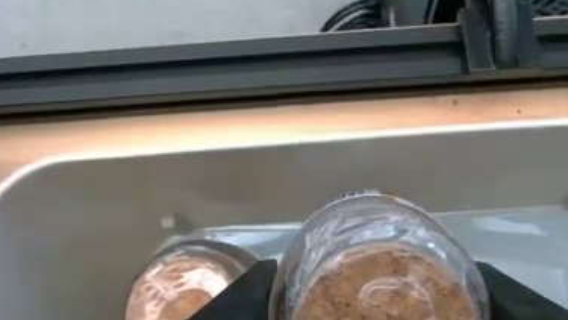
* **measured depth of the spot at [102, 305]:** 0.143 metres
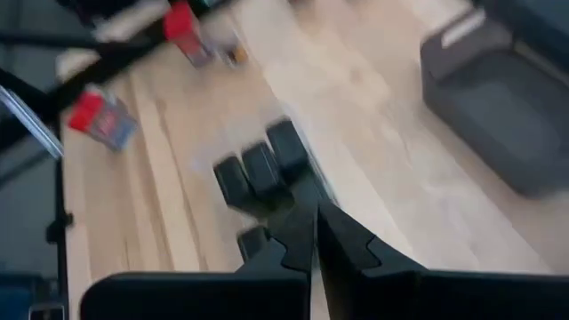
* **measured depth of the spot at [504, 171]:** 0.288 metres
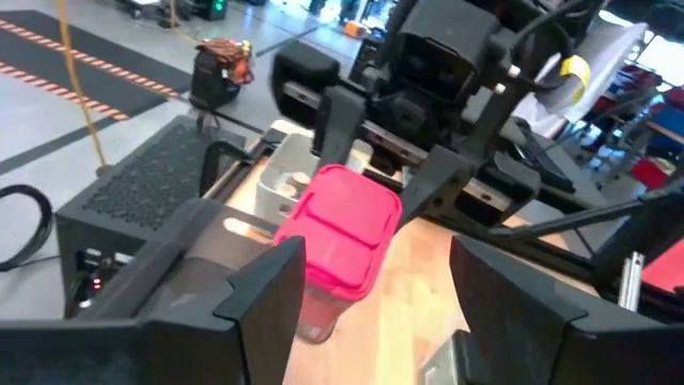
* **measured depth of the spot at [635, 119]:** 3.968 metres
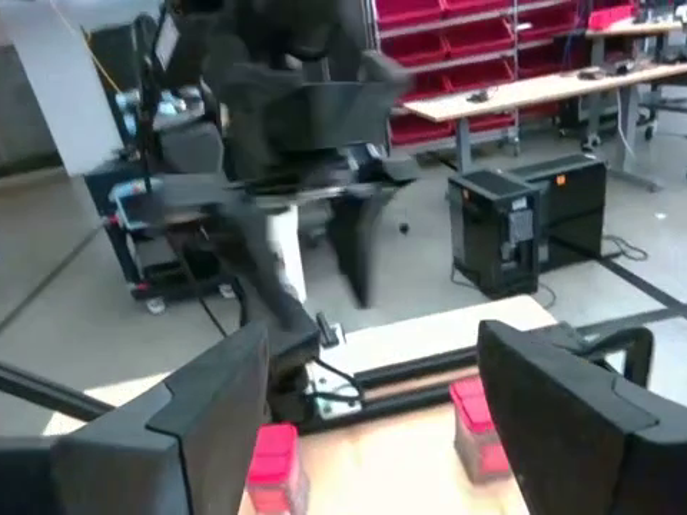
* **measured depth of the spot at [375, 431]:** 0.544 metres
